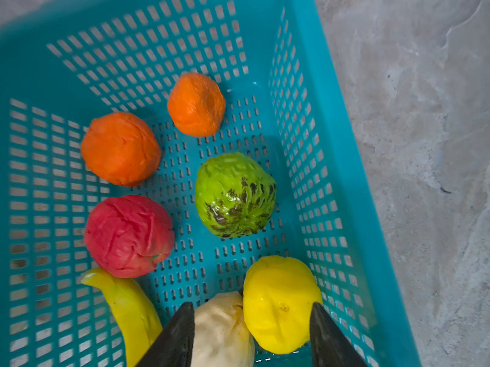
What's the fingertip-to-target distance if the target is the teal basket at [329, 126], in millimetres? Return JSON.
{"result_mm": 100}
